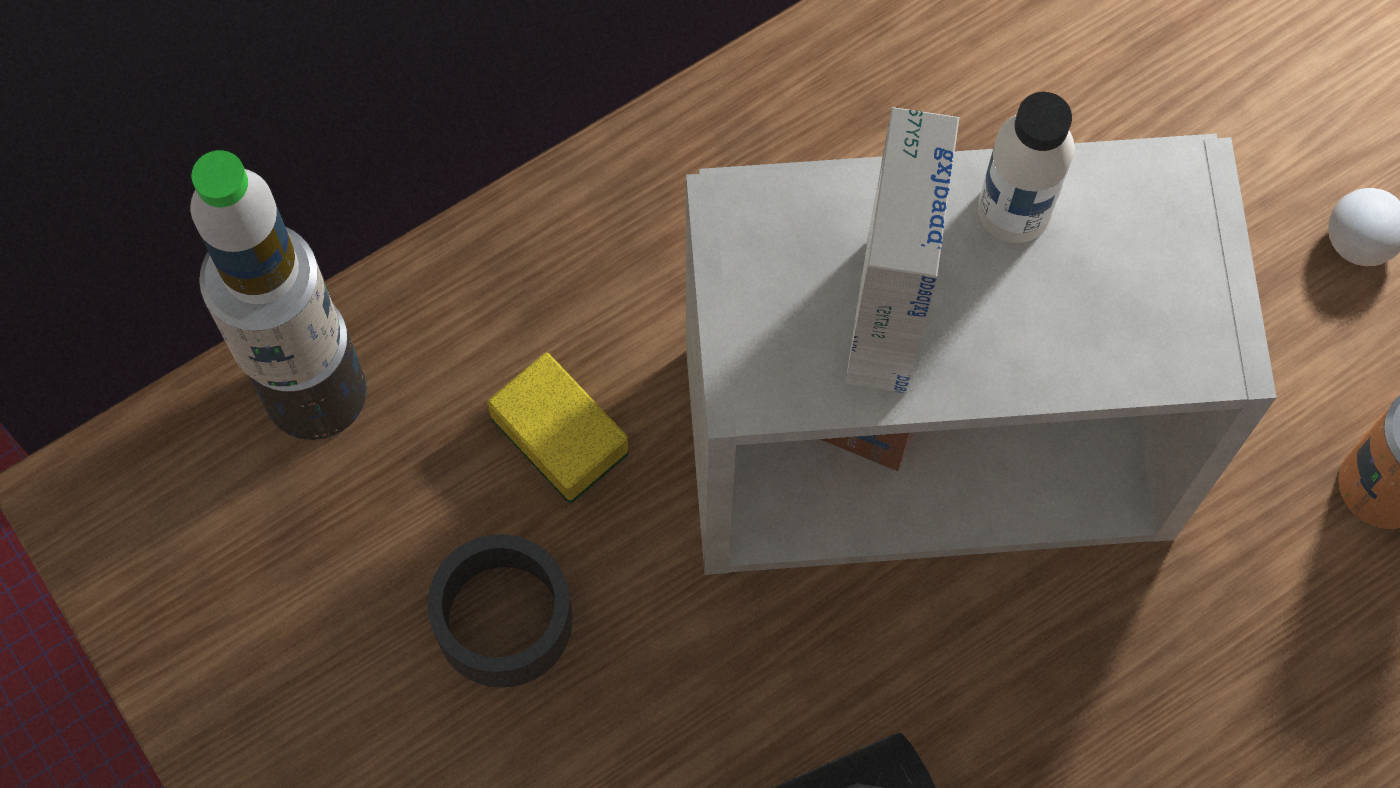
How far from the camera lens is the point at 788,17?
174.8cm

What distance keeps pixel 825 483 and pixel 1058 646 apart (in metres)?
0.197

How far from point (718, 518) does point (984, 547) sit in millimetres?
222

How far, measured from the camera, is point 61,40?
1760 millimetres

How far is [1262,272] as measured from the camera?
5.504 ft

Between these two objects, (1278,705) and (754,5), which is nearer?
(1278,705)

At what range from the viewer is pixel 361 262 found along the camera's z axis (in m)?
1.676

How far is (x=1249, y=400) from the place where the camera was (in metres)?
1.331

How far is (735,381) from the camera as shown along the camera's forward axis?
1332 millimetres

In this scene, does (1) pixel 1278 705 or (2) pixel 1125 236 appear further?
(1) pixel 1278 705

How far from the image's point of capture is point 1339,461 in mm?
1628

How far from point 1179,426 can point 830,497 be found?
25.0 centimetres

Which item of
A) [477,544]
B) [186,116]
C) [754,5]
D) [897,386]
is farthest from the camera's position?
[754,5]

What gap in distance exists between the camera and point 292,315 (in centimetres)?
142.8

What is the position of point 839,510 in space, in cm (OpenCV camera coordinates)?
(9.7, 8.1, 159.6)

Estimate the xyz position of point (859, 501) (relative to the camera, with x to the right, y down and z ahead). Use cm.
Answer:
(11.2, 7.5, 159.9)

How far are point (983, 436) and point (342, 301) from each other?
474mm
